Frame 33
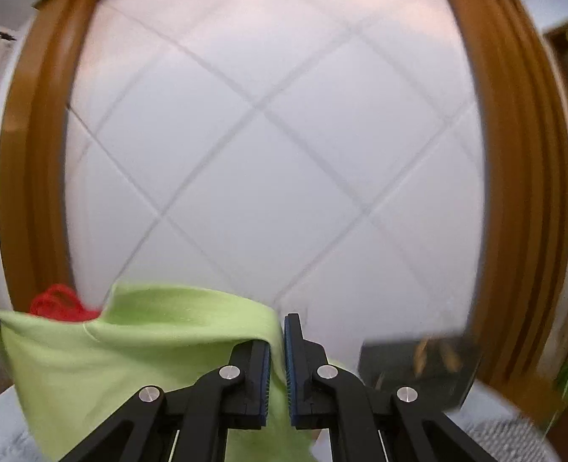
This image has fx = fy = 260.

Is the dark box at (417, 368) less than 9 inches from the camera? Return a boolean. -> False
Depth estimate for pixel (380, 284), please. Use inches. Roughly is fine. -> About 29 inches.
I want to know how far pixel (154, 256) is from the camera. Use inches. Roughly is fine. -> About 29 inches.
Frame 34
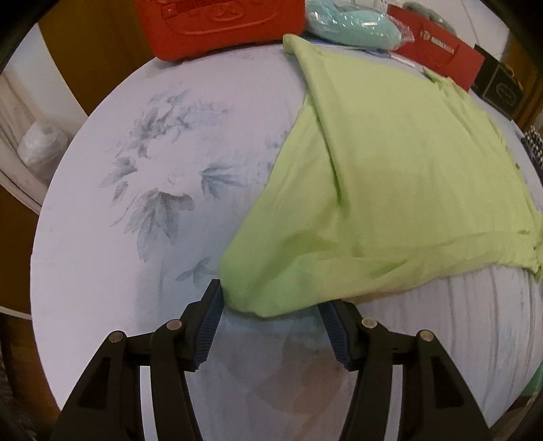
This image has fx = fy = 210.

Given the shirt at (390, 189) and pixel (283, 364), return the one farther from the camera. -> The shirt at (390, 189).
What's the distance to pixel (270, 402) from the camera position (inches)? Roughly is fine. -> About 4 inches.
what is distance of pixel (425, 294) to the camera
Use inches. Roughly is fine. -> About 5 inches.
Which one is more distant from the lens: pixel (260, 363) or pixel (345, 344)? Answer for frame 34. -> Pixel (260, 363).
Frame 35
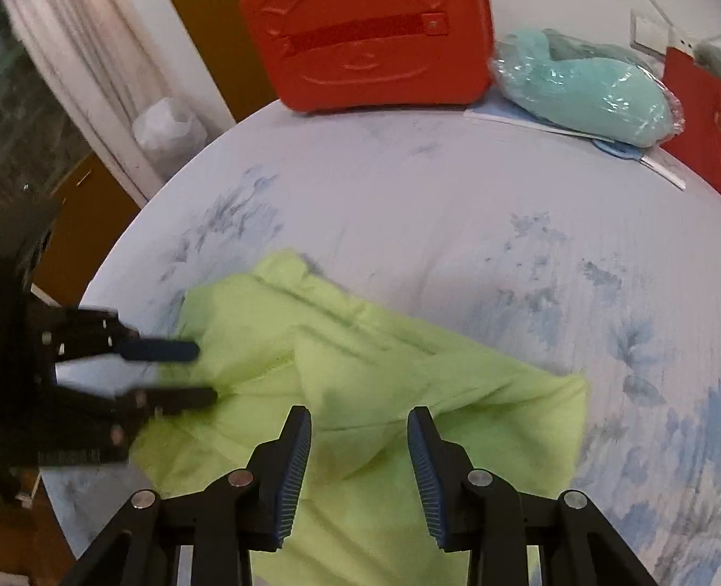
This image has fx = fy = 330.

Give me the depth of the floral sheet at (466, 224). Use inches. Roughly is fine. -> About 10 inches.
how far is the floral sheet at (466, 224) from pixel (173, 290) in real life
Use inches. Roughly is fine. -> About 11 inches.
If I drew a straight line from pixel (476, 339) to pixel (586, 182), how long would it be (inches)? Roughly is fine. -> About 8 inches.
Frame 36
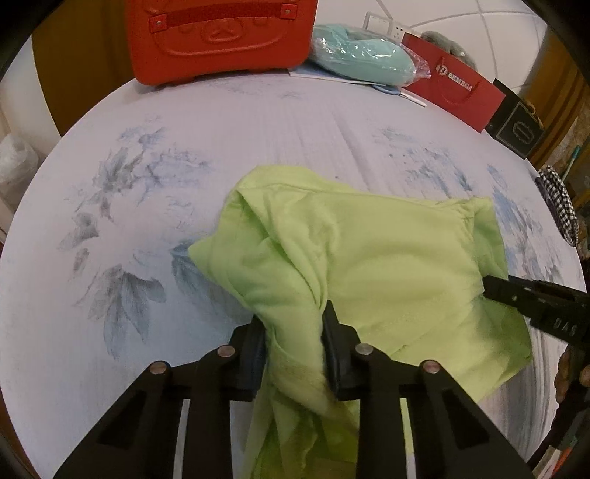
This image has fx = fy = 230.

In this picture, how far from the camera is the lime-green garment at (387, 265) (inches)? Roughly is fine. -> About 5 inches.
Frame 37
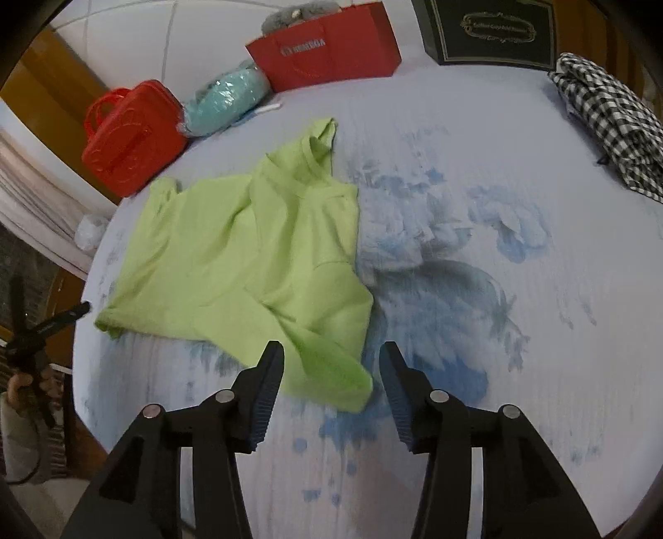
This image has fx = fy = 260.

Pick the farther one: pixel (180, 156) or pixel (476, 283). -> Pixel (180, 156).
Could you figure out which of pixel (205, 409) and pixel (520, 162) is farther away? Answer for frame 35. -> Pixel (520, 162).
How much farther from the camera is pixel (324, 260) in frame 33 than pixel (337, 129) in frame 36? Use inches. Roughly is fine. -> 20 inches.
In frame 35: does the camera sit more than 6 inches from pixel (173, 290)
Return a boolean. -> True
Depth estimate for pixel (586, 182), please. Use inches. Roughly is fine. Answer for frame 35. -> About 10 inches.
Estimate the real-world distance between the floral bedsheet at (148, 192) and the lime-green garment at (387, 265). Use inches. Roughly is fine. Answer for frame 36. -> About 8 inches.
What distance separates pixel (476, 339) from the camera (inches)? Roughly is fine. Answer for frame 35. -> About 8 inches.
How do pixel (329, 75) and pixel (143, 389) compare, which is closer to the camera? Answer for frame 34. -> Pixel (143, 389).
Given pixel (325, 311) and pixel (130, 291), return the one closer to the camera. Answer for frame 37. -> Pixel (325, 311).
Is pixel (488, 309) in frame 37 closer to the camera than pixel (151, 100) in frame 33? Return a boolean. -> True
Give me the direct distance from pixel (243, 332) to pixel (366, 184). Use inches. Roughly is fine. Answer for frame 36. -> About 6 inches.
